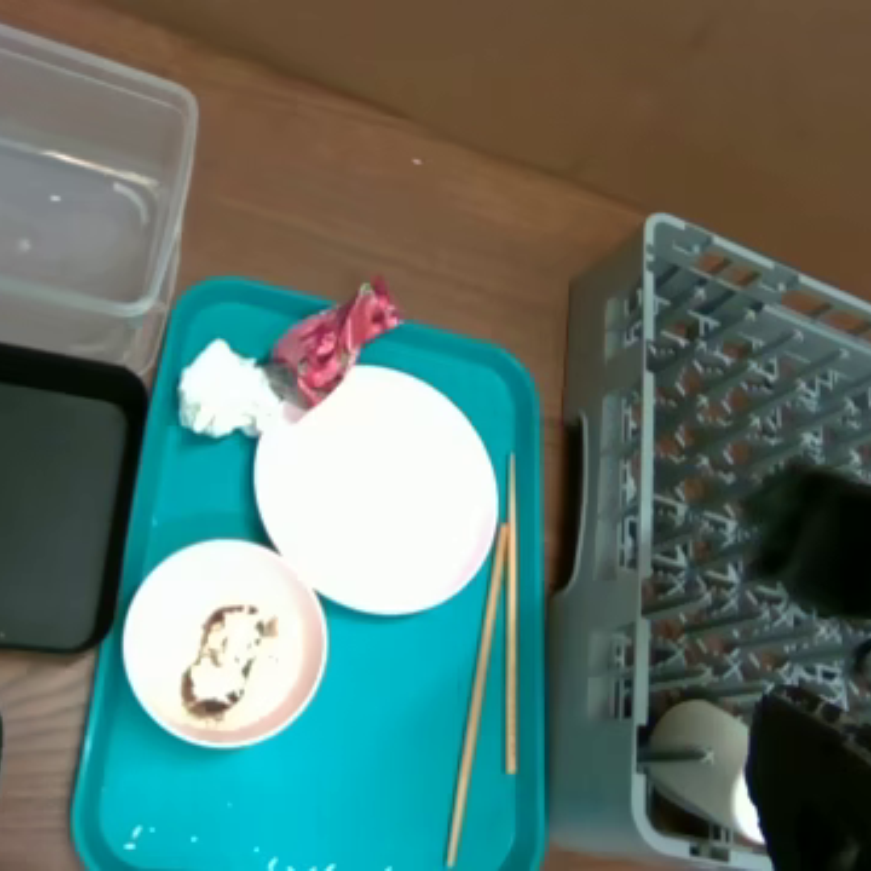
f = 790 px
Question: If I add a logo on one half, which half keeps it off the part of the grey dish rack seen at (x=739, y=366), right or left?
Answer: left

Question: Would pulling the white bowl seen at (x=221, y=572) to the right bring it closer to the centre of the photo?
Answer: yes

